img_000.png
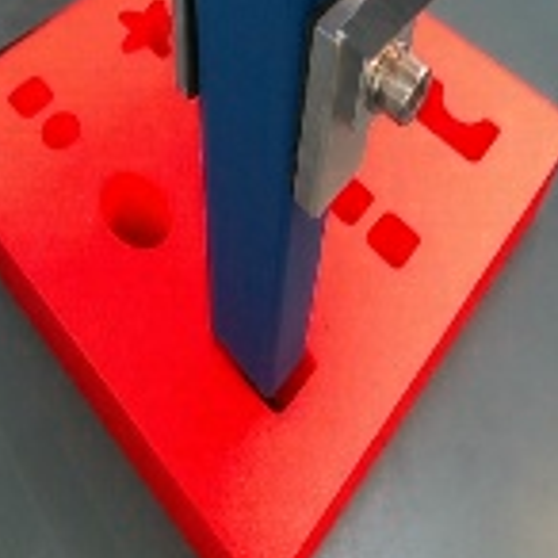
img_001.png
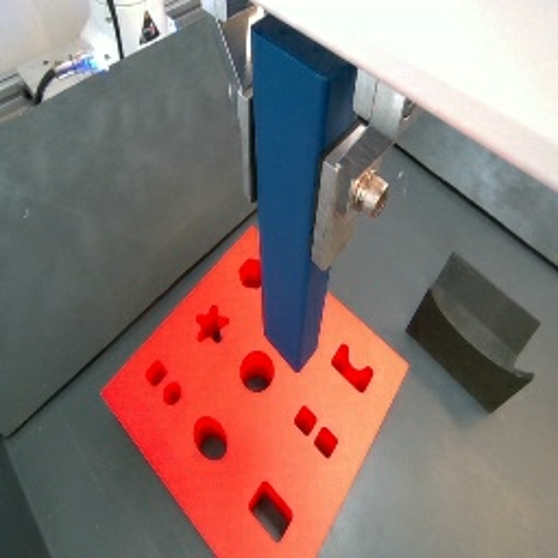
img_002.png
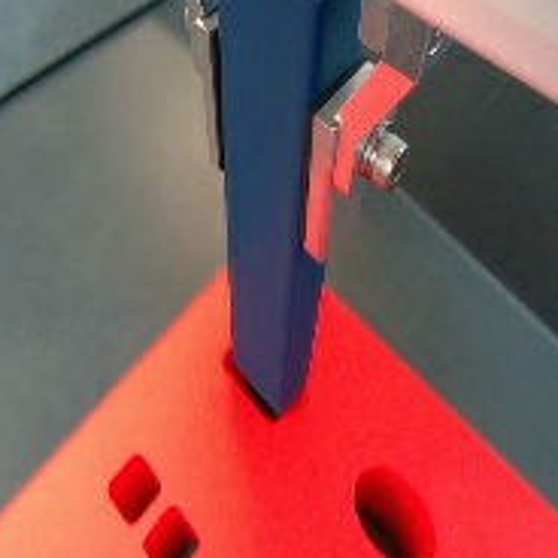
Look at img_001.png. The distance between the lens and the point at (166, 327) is 37.0 cm.
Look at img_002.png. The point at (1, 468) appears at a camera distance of 24.8 cm.
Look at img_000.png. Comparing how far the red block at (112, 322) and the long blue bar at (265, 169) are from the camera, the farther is the red block.
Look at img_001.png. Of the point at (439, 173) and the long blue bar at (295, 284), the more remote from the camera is the point at (439, 173).
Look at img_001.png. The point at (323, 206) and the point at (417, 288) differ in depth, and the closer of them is the point at (323, 206).
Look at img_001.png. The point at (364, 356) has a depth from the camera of 36.6 cm.
